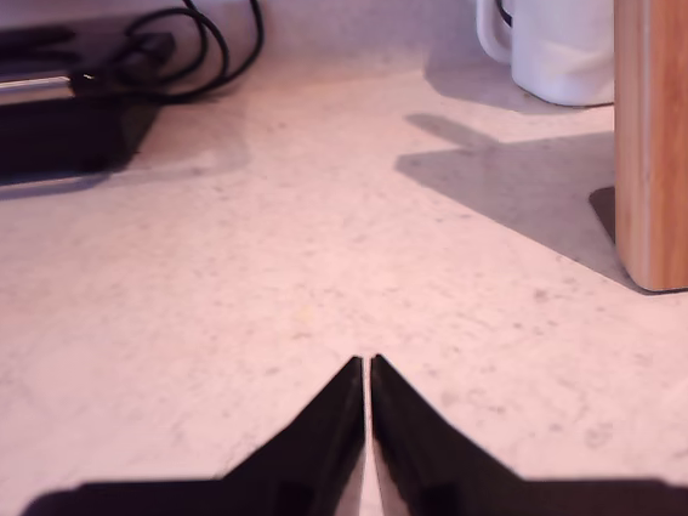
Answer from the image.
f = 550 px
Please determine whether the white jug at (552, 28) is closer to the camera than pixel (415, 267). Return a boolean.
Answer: false
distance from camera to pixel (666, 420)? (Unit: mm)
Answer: approx. 213 mm
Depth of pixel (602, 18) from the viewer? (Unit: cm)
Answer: approx. 47 cm
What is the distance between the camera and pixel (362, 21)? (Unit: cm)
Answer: approx. 66 cm
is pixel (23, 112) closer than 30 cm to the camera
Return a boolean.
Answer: false
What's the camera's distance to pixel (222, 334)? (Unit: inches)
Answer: approx. 11 in
